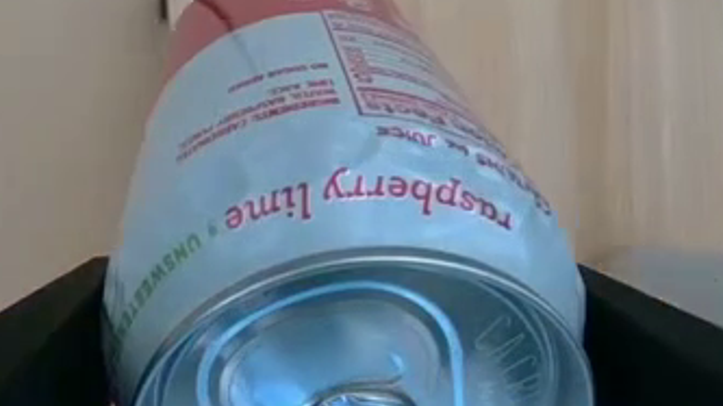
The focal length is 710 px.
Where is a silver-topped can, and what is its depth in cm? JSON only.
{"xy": [346, 298], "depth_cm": 7.2}
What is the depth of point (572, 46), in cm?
22.6
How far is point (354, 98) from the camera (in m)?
0.081
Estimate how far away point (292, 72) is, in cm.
8.6
